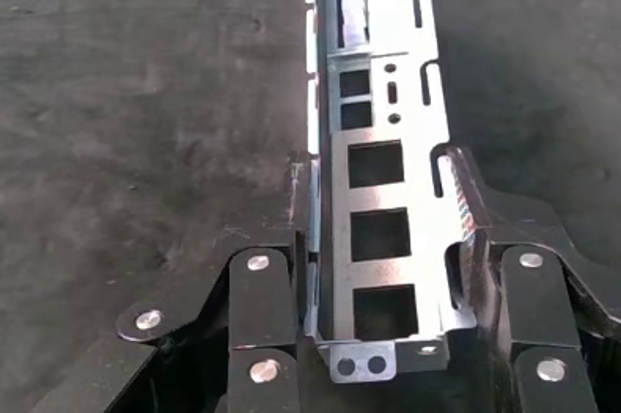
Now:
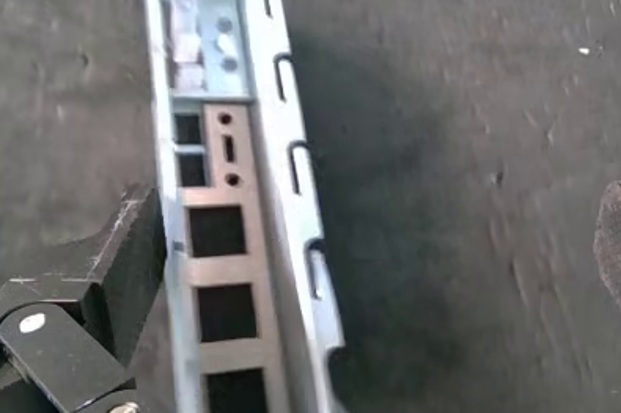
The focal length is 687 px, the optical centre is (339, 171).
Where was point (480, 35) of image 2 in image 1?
[582, 51]
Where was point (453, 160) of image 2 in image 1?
[567, 154]
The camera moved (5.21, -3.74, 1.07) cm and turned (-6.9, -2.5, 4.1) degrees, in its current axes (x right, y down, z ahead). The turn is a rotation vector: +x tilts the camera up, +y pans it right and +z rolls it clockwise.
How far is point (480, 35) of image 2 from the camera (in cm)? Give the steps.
In image 1: (582, 51)
Lens distortion: small
Without the rotation = (582, 51) rotated by (6.9, 2.5, -4.1) degrees = (612, -59)
Disparity in x = 612 - 480 = 132 px
Pixels from centre = 612 - 339 = 273 px
Depth = (focal length * move right - pixels from centre * move ahead) / disparity = (687 * 5.21 - 273 * 1.07) / 132 = (3579.27 - 292.11) / 132 = 3287.16 / 132 = 24.9 cm
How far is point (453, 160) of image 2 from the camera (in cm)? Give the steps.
In image 1: (567, 154)
Lens distortion: small
Without the rotation = (567, 154) rotated by (6.9, 2.5, -4.1) degrees = (599, 52)
Disparity in x = 599 - 453 = 146 px
Pixels from centre = 599 - 339 = 260 px
Depth = (focal length * move right - pixels from centre * move ahead) / disparity = (687 * 5.21 - 260 * 1.07) / 146 = (3579.27 - 278.2) / 146 = 3301.07 / 146 = 22.6 cm
